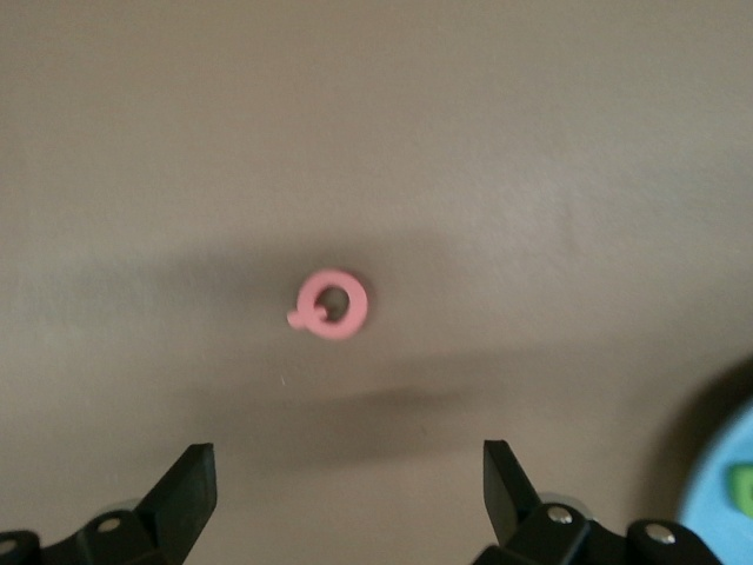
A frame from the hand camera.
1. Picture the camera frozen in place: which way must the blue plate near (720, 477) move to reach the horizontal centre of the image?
Left.
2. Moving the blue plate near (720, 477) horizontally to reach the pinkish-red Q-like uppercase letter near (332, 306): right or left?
Left.
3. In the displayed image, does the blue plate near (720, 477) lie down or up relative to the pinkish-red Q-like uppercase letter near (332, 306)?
Down.
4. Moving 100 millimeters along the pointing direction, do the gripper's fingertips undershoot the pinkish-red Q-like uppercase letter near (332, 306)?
No.
